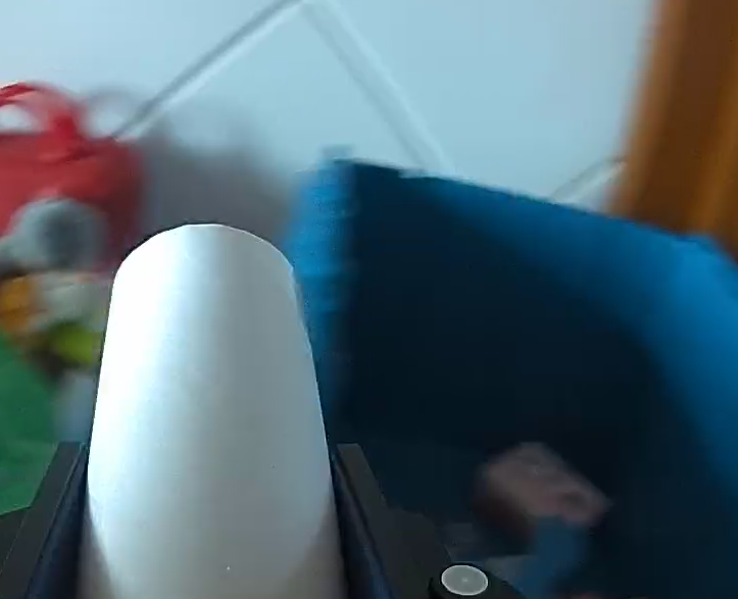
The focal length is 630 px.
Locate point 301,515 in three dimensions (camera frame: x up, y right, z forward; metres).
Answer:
(-0.033, -0.009, 0.093)

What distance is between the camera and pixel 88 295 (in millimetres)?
528

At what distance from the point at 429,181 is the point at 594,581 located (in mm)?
436

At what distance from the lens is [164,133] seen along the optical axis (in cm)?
76.1

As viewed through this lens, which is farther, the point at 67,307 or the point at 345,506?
the point at 67,307

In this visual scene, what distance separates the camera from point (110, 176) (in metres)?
0.64

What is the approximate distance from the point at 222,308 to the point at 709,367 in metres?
0.55

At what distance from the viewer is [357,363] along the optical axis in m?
0.67

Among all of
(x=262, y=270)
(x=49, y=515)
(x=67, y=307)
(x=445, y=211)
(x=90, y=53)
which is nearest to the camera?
(x=49, y=515)

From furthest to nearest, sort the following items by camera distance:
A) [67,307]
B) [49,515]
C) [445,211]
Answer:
1. [445,211]
2. [67,307]
3. [49,515]

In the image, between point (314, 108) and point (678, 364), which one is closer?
point (678, 364)

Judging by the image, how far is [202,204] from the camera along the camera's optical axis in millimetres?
815

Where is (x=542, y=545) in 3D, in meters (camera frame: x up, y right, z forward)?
(-0.211, 0.162, 0.512)

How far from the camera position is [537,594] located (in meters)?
0.47

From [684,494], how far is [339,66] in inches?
24.30

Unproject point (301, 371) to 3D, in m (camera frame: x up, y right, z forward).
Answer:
(-0.014, -0.013, 0.119)

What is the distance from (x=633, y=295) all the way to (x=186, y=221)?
57.5 cm

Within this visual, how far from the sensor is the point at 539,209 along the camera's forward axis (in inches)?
23.85

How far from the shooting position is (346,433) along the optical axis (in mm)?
702

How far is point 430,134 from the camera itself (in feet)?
2.66

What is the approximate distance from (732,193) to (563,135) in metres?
0.25

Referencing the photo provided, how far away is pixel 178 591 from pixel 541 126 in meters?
0.84

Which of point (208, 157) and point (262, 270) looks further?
point (208, 157)
